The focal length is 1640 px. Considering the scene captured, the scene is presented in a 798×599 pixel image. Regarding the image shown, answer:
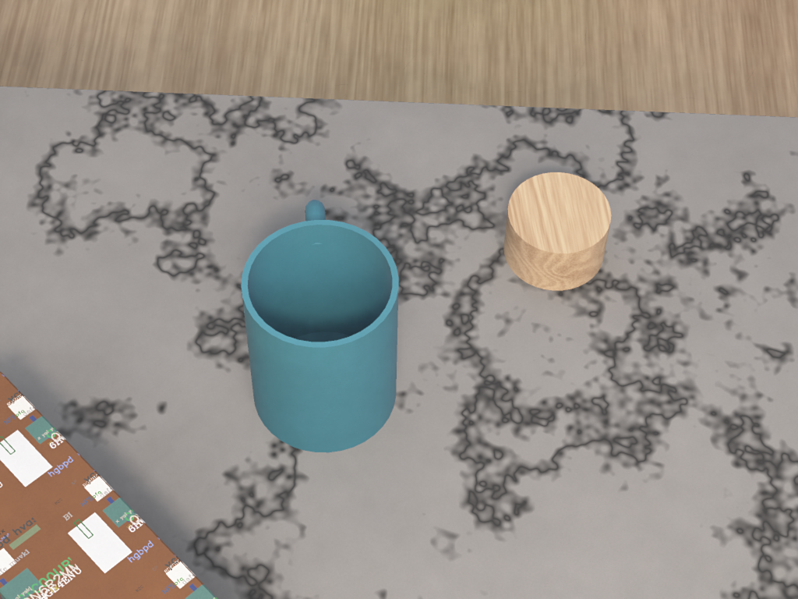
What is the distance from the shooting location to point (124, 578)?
687 millimetres

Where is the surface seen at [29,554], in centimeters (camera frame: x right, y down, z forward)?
(-15.6, 10.8, 69.3)

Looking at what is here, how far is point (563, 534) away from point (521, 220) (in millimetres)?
173

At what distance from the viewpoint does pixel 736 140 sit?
955mm

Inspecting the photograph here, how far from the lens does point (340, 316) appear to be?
0.855 metres

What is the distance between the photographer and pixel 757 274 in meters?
0.899

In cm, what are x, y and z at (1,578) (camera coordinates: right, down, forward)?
(-16.6, 11.7, 68.6)

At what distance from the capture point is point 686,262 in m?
0.903

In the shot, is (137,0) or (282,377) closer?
(282,377)

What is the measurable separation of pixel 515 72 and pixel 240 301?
1120mm

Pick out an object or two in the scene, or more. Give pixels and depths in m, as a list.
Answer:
- mug [322, 303]: 0.847 m

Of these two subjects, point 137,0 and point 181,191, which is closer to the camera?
point 181,191

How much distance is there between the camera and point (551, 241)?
34.17 inches

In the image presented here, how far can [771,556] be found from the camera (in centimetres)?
80.0

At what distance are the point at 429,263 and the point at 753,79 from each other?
3.761 feet

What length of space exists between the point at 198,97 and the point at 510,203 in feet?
0.688

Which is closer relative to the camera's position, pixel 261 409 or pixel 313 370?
pixel 313 370

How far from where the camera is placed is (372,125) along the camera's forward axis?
37.70 inches
